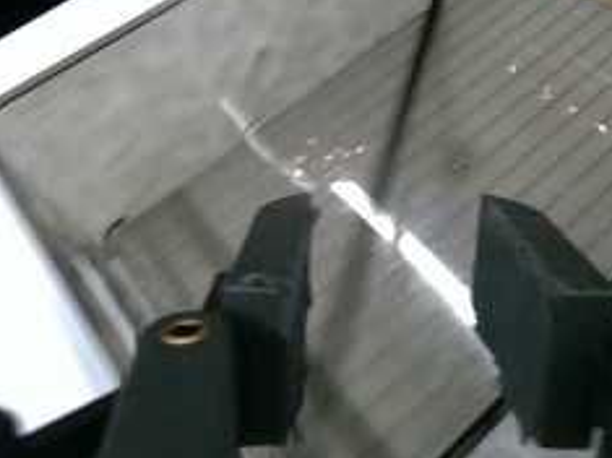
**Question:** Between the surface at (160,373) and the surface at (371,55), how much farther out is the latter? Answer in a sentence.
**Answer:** The surface at (371,55) is more remote from the camera than the surface at (160,373) by 193 millimeters.

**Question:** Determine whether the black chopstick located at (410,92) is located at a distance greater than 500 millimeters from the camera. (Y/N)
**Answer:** N

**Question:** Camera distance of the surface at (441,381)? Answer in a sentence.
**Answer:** Along the camera's viewing axis, the surface at (441,381) is 184 millimeters out.

